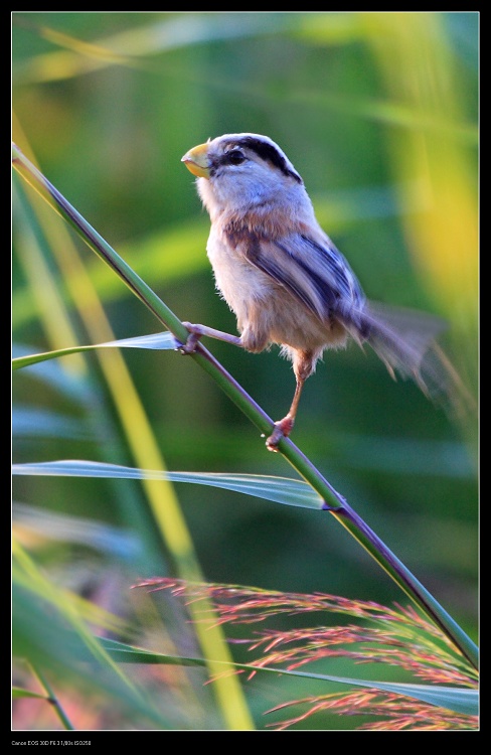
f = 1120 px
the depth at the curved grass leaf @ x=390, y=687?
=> ~38 cm.
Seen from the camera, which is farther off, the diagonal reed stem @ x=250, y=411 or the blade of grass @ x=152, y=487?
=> The blade of grass.
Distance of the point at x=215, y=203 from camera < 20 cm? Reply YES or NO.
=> NO.
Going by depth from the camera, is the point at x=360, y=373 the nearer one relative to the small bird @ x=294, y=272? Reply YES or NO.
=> NO.
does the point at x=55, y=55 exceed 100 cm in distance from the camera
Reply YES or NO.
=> NO.
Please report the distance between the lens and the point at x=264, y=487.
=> ~38 cm.
